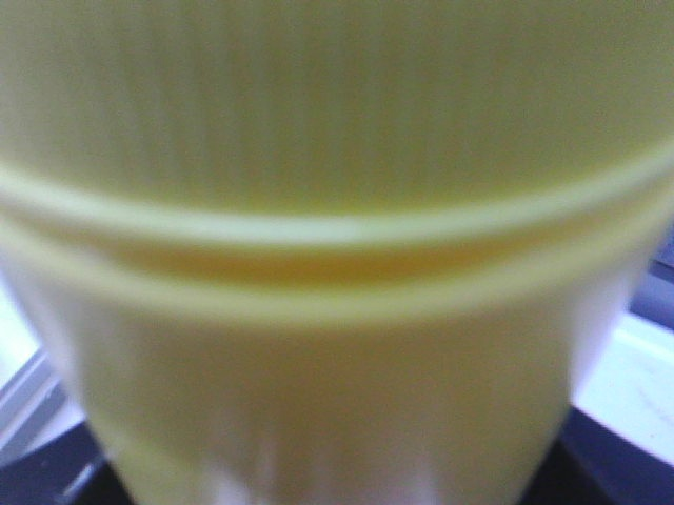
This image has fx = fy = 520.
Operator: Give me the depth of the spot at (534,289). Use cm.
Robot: About 10.9 centimeters.
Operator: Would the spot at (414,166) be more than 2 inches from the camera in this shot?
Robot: Yes.
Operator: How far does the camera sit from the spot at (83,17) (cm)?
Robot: I'd estimate 11.1 centimeters.
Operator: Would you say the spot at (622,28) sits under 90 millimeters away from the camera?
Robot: No.
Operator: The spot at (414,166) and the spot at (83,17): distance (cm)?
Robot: Straight line: 7.9 centimeters.
